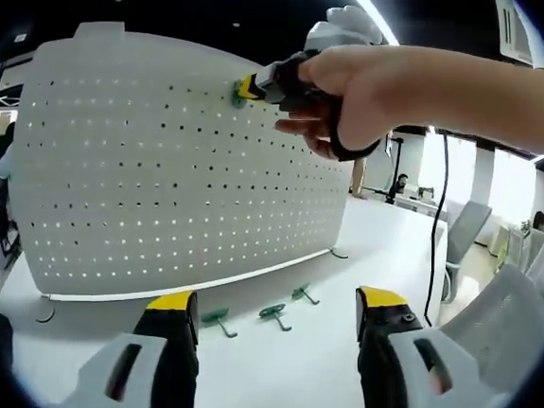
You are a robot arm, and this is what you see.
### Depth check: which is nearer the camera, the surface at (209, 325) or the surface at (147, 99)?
The surface at (147, 99)

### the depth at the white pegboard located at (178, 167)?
0.243m

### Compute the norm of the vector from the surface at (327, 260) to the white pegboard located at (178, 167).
0.418m

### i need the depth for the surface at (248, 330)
0.243m

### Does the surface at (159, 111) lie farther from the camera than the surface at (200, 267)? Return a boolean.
False

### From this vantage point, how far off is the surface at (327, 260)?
0.494m

